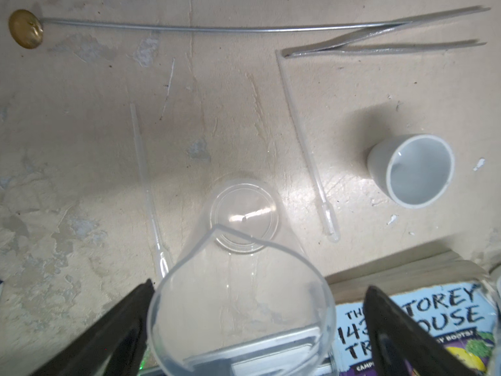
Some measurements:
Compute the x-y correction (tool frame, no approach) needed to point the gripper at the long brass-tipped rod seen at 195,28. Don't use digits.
thirty-nine millimetres to the left, one hundred two millimetres up
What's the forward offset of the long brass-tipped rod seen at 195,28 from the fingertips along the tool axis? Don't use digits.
one hundred seven millimetres
